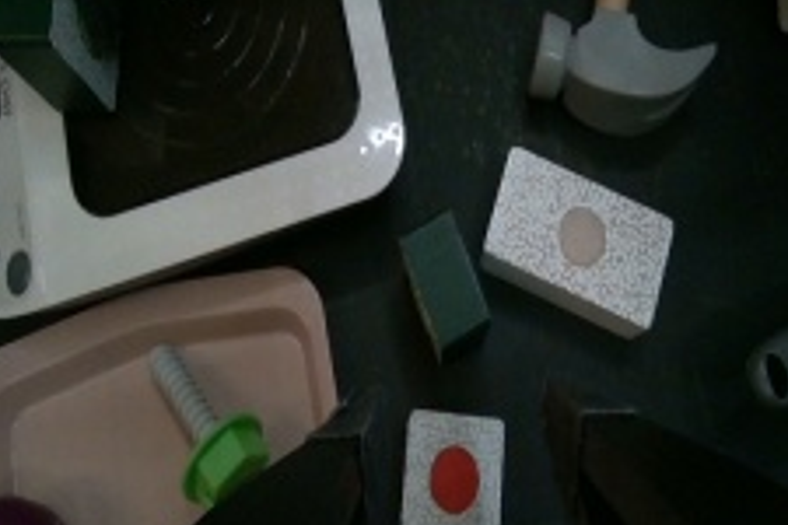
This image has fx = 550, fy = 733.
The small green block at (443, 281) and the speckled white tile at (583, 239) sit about 6cm from each other.
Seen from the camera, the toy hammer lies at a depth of 21cm.
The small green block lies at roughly 19cm from the camera.
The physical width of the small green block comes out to 2cm.
